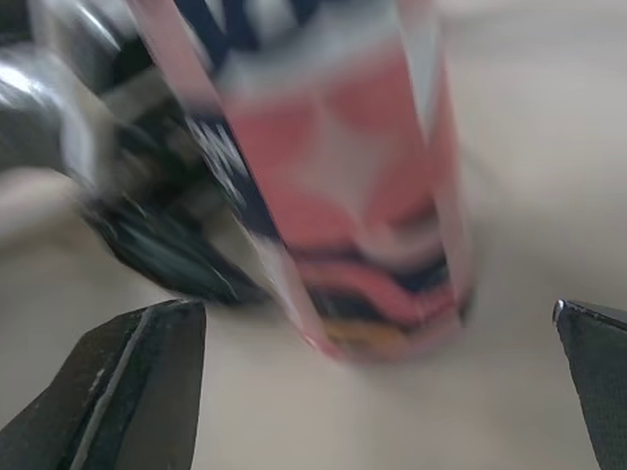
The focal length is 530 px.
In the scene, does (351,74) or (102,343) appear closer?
(102,343)

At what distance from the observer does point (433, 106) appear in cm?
12.6

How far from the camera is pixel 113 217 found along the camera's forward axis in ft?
0.695

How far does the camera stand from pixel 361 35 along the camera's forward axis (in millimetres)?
106

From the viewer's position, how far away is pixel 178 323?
0.083 meters

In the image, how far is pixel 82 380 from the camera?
6.5cm

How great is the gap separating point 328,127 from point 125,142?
12.4 cm

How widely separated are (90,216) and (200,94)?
0.118 metres

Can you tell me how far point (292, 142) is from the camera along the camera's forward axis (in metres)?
0.120

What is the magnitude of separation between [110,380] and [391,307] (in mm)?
102

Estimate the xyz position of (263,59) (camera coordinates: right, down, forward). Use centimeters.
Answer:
(-1.0, -3.5, 10.8)

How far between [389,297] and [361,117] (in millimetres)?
57

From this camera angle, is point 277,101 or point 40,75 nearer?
point 277,101

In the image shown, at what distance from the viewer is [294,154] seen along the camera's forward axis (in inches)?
4.78

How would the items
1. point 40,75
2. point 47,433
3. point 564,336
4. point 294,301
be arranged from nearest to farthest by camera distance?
1. point 47,433
2. point 564,336
3. point 294,301
4. point 40,75

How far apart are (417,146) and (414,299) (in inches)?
1.93

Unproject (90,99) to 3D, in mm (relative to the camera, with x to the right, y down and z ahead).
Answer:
(-83, -50, 200)

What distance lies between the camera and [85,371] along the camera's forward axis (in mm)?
67

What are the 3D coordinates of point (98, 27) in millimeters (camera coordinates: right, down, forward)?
(-71, -69, 180)

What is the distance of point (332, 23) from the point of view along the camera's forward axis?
10.4 centimetres

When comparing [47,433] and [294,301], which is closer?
[47,433]

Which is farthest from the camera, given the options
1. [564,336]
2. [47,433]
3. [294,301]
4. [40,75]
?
[40,75]

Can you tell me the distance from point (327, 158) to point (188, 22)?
0.040 meters
